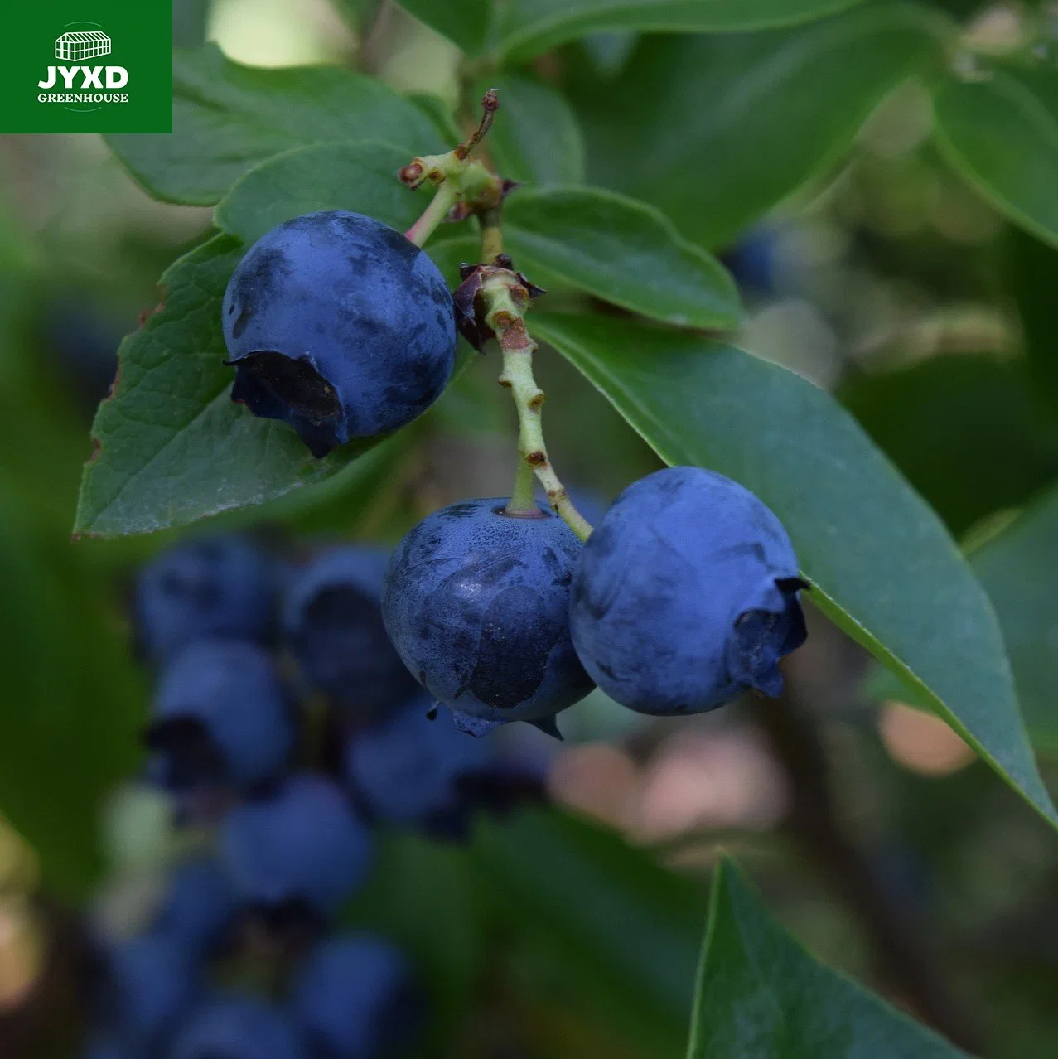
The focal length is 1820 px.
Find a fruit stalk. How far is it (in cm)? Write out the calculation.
Pixel: (522, 388)
Edges: (484, 220), (579, 537)
Span in the image = √((579 - 484)² + (537 - 220)²) = 331 px
True span ≈ 2.2 cm
Distance = focal length · true span / span in the image = 1820 · 2.2 / 331 = 12.1 cm
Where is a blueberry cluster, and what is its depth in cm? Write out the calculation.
Pixel: (491, 559)
Edges: (232, 278), (708, 708)
Span in the image = √((708 - 232)² + (708 - 278)²) = 641 px
True span ≈ 4.1 cm
Distance = focal length · true span / span in the image = 1820 · 4.1 / 641 = 11.6 cm
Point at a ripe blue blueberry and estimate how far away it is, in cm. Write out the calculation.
Pixel: (339, 327)
Edges: (243, 258), (432, 402)
Span in the image = √((432 - 243)² + (402 - 258)²) = 238 px
True span ≈ 1.5 cm
Distance = focal length · true span / span in the image = 1820 · 1.5 / 238 = 11.5 cm
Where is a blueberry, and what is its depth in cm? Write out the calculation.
Pixel: (685, 594)
Edges: (655, 713), (717, 476)
Span in the image = √((717 - 655)² + (713 - 476)²) = 245 px
True span ≈ 1.5 cm
Distance = focal length · true span / span in the image = 1820 · 1.5 / 245 = 11.1 cm
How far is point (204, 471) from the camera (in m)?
0.124
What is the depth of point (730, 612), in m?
0.109
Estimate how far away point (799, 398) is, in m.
0.139
